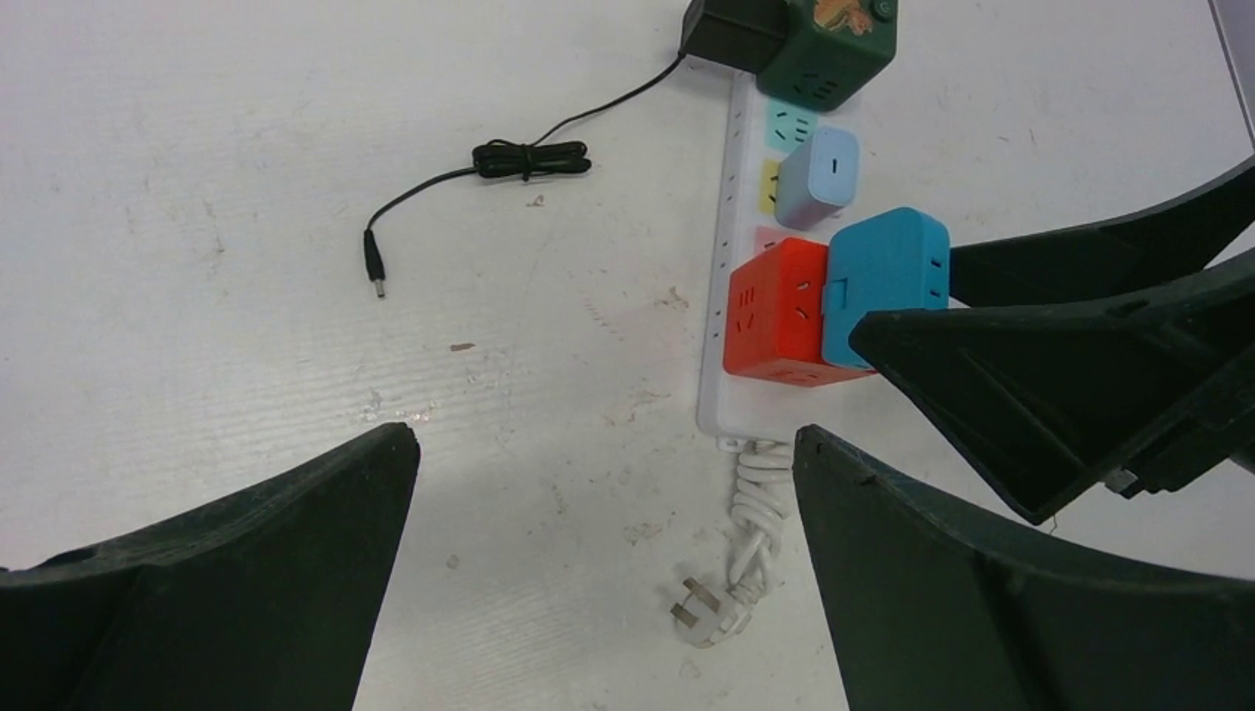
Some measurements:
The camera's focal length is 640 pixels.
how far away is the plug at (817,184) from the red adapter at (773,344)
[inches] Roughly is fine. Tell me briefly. That's roughly 4 inches.
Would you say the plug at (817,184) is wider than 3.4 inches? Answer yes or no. No
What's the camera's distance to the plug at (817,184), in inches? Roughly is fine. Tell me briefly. The camera is 13 inches from the plug at (817,184).
